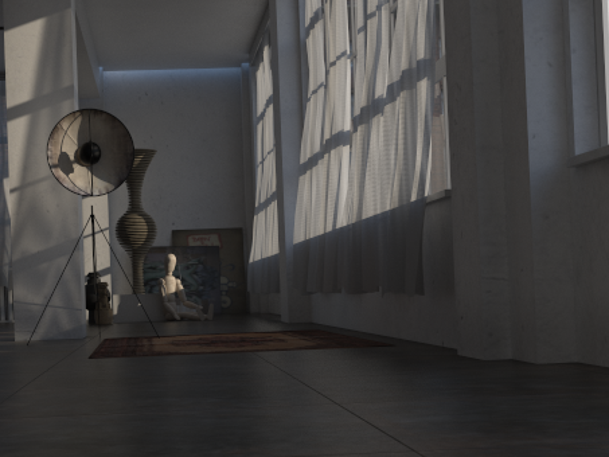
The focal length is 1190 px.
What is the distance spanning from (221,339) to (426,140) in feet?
9.28

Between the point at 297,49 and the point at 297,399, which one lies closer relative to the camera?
the point at 297,399

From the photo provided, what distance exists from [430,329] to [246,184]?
12132 mm

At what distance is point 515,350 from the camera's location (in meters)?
5.44

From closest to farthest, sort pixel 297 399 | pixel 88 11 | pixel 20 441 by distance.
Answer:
pixel 20 441 < pixel 297 399 < pixel 88 11

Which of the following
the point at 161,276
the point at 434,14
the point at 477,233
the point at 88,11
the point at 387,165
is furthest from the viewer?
the point at 161,276

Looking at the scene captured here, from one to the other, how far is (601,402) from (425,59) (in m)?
3.49

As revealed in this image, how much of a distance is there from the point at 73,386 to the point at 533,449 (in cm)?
261

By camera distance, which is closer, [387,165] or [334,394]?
[334,394]

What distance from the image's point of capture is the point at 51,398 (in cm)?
420

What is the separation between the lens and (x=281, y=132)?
1261 centimetres

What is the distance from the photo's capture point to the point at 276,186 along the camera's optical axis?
13.3 m

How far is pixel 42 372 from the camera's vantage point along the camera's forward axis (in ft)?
18.6

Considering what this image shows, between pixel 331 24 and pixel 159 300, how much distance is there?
6.56 meters

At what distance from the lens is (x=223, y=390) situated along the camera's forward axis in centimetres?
430

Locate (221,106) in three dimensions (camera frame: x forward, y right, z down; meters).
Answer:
(19.41, -1.37, -1.98)

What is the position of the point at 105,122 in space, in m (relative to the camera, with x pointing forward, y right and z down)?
(9.86, -1.66, -0.88)

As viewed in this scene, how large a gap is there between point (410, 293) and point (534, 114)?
62.8 inches

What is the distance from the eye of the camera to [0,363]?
6.62 m

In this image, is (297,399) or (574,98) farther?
(574,98)

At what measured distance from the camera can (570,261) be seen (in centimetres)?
518

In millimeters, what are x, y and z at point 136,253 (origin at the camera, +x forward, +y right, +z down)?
(16007, -2278, 337)

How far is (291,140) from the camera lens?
12.6 meters
